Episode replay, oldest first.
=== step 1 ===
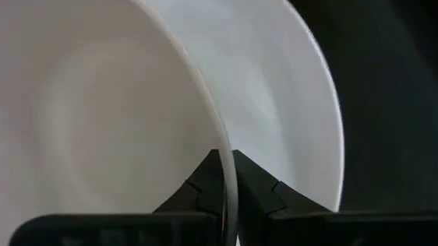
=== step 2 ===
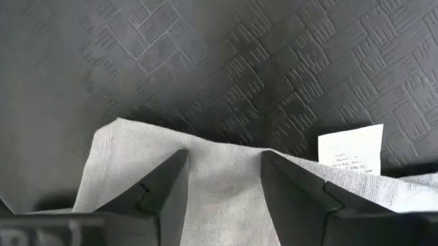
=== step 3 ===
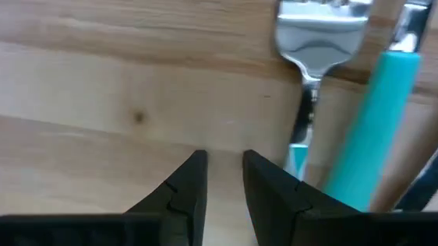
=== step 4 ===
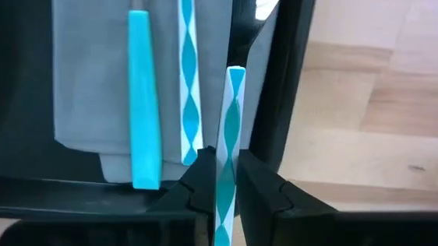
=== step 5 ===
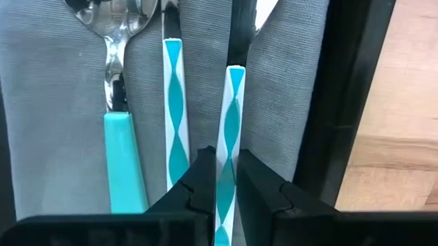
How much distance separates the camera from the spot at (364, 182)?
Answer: Around 126 mm.
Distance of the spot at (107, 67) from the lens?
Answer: Around 90 mm.
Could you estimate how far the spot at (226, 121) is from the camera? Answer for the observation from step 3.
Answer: Around 101 mm.
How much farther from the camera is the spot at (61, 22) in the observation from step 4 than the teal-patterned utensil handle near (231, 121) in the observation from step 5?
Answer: 40 mm.
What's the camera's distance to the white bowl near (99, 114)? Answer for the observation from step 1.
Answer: Around 136 mm.
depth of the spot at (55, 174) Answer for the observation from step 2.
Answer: Around 113 mm.
